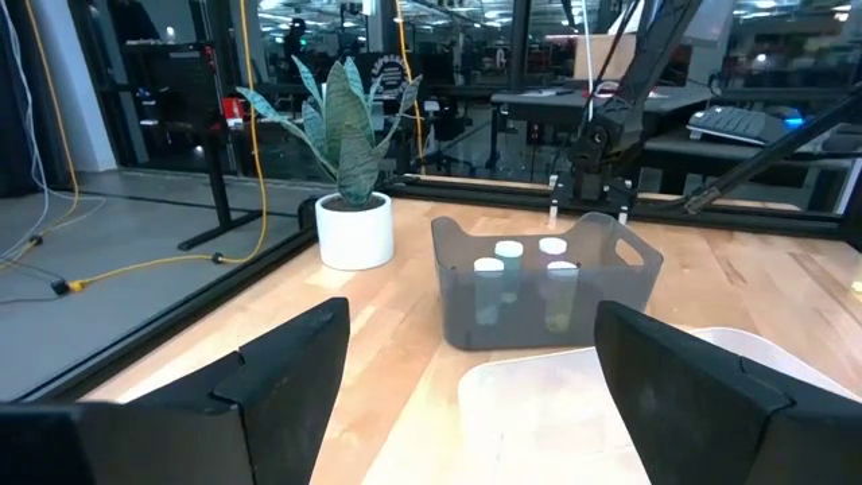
Input: Is the plant pot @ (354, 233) right of the gripper or left of it?
Output: left
Input: What's the distance from my viewpoint to the white cap @ (507, 248)?
Output: 43.8 centimeters
Input: If the hand keeps moving straight where it points, how far until the fingertips are level with the grey bin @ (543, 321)?
Output: 24.2 centimeters
Input: Compute the depth of the plant pot in camera coordinates.
Output: 53.7 centimeters
Input: Tell me whether the white cap @ (507, 248) is left or right of the end effector.
Output: right
Input: Does aligning the hand with the grey bin involve moving right?
Output: yes
